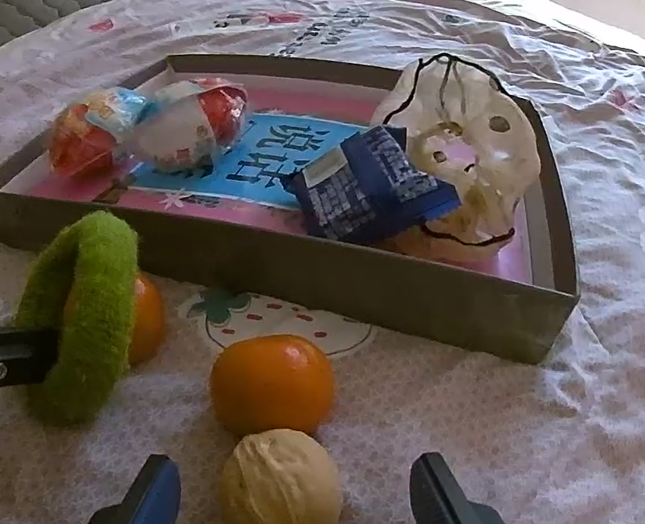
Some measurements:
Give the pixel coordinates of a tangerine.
(271,385)
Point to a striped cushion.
This image doesn't seem to have a striped cushion in it.
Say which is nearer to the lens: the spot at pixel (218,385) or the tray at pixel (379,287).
It looks like the spot at pixel (218,385) is nearer.
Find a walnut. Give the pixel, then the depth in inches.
(281,492), 4.1 in
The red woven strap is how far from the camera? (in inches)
I'd need a view that shows the red woven strap, and this one doesn't.
